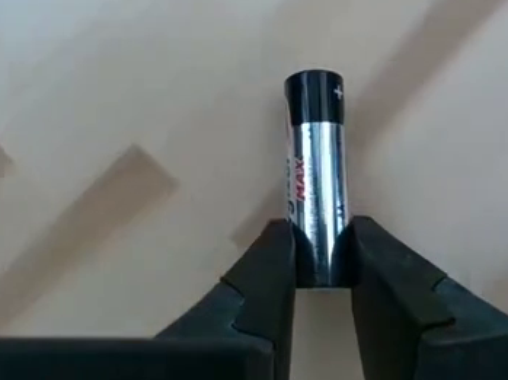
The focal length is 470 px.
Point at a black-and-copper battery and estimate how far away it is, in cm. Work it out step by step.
Pixel: (316, 184)
Edges: (313, 70), (320, 287)
Apparent size = √((320 − 313)² + (287 − 70)²) = 217 px
Physical size ≈ 4.8 cm
Distance = focal length × physical size ÷ apparent size = 470 × 4.8 ÷ 217 = 10.4 cm
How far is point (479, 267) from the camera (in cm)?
11.8
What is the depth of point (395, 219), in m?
0.121
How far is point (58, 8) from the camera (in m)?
0.133
